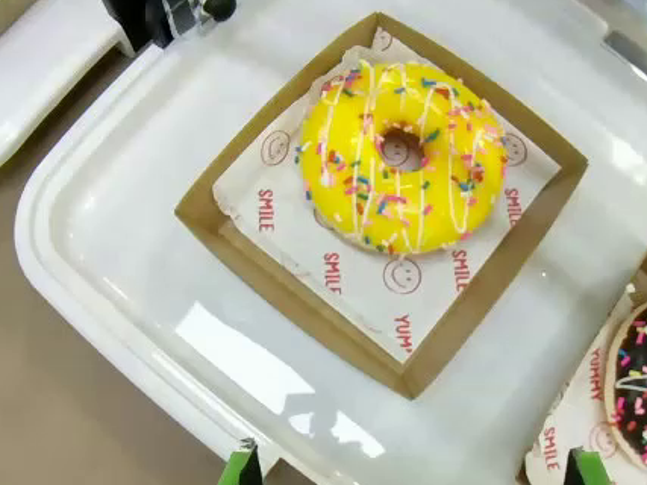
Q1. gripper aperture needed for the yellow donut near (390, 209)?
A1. 3.6 inches.

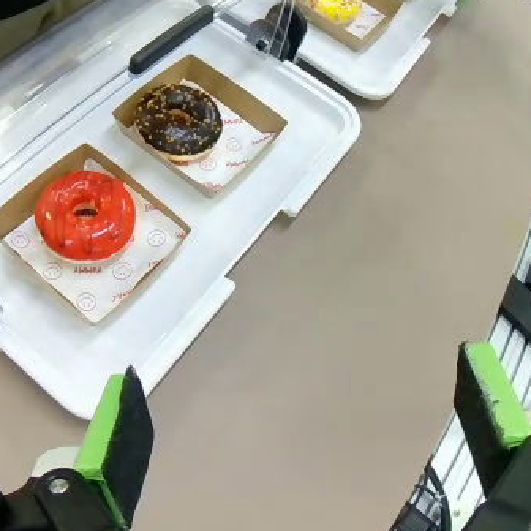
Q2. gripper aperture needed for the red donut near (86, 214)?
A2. 3.6 inches.

